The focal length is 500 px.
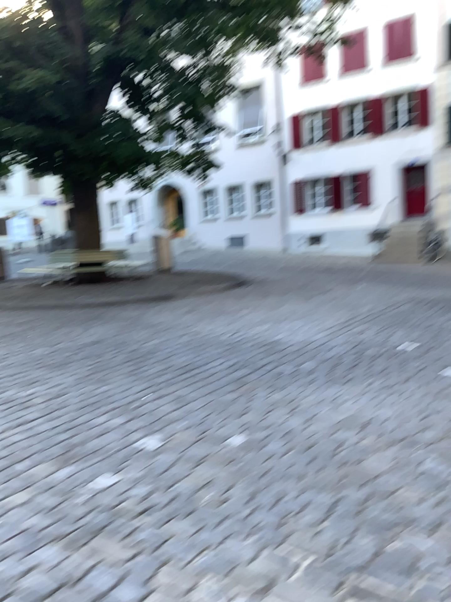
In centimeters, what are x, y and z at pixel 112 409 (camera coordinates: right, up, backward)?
(-80, -82, -359)

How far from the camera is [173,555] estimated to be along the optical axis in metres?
1.97

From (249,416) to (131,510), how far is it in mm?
1270

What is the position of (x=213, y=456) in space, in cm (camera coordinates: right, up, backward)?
(-6, -91, -281)

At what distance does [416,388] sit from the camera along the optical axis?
389cm

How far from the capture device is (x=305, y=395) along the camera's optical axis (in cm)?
381

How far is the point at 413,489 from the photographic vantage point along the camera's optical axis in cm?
245

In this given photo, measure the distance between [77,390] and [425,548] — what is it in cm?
285

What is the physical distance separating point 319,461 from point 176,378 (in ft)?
5.99

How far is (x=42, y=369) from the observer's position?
4.58 meters

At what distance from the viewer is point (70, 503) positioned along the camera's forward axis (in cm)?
237

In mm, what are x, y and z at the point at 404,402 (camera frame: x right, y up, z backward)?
(1295, -776, -3611)

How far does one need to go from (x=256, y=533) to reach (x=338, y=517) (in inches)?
15.3

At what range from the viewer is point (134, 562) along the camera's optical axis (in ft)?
6.34

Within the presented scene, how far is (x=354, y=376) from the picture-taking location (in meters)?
4.20

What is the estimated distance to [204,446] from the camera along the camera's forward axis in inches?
115

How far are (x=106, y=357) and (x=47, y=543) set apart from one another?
2.92 m

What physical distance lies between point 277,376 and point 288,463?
1.60 meters
